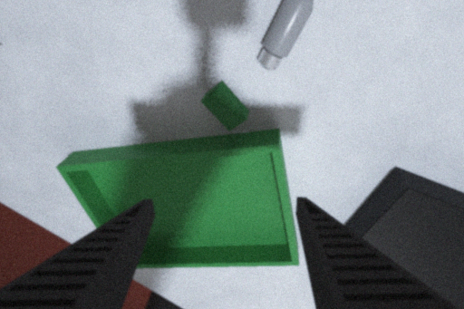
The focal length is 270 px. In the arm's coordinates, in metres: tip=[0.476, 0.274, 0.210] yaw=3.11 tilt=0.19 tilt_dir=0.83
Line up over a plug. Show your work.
Plug: pixel (285, 28)
Spot straight below the gripper: (250, 99)
Offset right in the image ≈ 0.025 m
Offset up in the image ≈ 0.062 m
Image right, in the arm's axes = (cos(yaw), sin(yaw)) = (cos(3.11), sin(3.11)) = (-1.000, 0.032)
Image up, in the arm's axes = (-sin(yaw), cos(yaw)) = (-0.032, -1.000)
Move = offset right × image right + offset up × image up = 0.025 × (-1.000, 0.032) + 0.062 × (-0.032, -1.000) = (-0.027, -0.061) m
Goal = tip + move = (0.476, 0.274) + (-0.027, -0.061) = (0.449, 0.213) m
Length of the move = √((-0.027)² + (-0.061)²) = 0.067 m
Lined up before moving (within 0.02 m)? 0.067 ≥ 0.02, so no
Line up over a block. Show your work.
Block: pixel (226, 106)
Spot straight below the gripper: (250, 99)
Offset right in the image ≈ -0.018 m
Offset up in the image ≈ 0.001 m
Image right, in the arm's axes = (cos(yaw), sin(yaw)) = (cos(3.11), sin(3.11)) = (-1.000, 0.032)
Image up, in the arm's axes = (-sin(yaw), cos(yaw)) = (-0.032, -1.000)
Move = offset right × image right + offset up × image up = -0.018 × (-1.000, 0.032) + 0.001 × (-0.032, -1.000) = (0.018, -0.002) m
Goal = tip + move = (0.476, 0.274) + (0.018, -0.002) = (0.494, 0.272) m
Length of the move = √(0.018² + (-0.002)²) = 0.018 m
Lined up before moving (within 0.02 m)? 0.018 < 0.02, so yes
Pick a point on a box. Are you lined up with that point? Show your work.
Box: pixel (449, 239)
Spot straight below the gripper: (250, 99)
Offset right in the image ≈ 0.183 m
Offset up in the image ≈ -0.117 m
Image right, in the arm's axes = (cos(yaw), sin(yaw)) = (cos(3.11), sin(3.11)) = (-1.000, 0.032)
Image up, in the arm's axes = (-sin(yaw), cos(yaw)) = (-0.032, -1.000)
Move = offset right × image right + offset up × image up = 0.183 × (-1.000, 0.032) + (-0.117) × (-0.032, -1.000) = (-0.179, 0.123) m
Goal = tip + move = (0.476, 0.274) + (-0.179, 0.123) = (0.297, 0.397) m
Length of the move = √((-0.179)² + 0.123²) = 0.217 m
Lined up (within 0.02 m)? 0.217 ≥ 0.02, so no
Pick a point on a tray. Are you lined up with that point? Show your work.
Tray: pixel (196, 197)
Spot straight below the gripper: (250, 99)
Offset right in the image ≈ -0.058 m
Offset up in the image ≈ -0.116 m
Image right, in the arm's axes = (cos(yaw), sin(yaw)) = (cos(3.11), sin(3.11)) = (-1.000, 0.032)
Image up, in the arm's axes = (-sin(yaw), cos(yaw)) = (-0.032, -1.000)
Move = offset right × image right + offset up × image up = -0.058 × (-1.000, 0.032) + (-0.116) × (-0.032, -1.000) = (0.062, 0.114) m
Goal = tip + move = (0.476, 0.274) + (0.062, 0.114) = (0.538, 0.388) m
Length of the move = √(0.062² + 0.114²) = 0.130 m
Lined up (within 0.02 m)? 0.130 ≥ 0.02, so no
